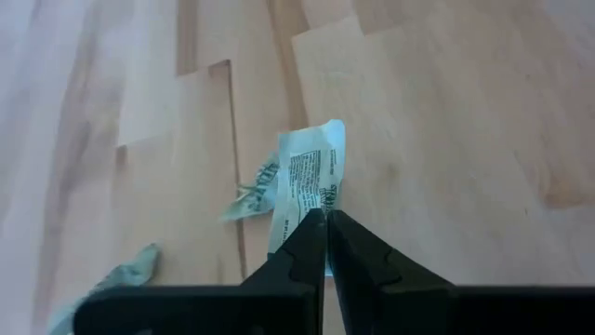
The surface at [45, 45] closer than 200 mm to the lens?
no
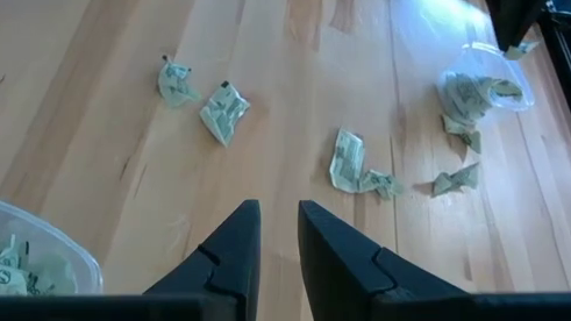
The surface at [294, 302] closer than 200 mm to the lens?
no
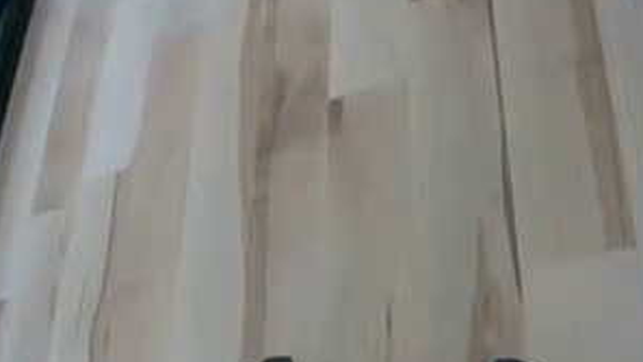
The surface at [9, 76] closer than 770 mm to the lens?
yes
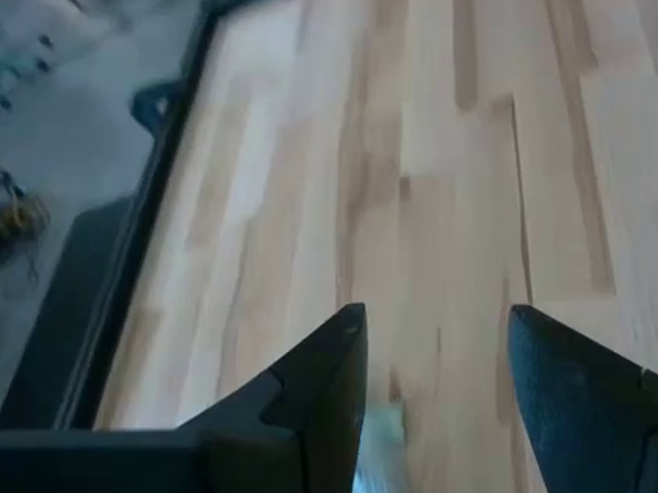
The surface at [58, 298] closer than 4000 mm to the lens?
yes
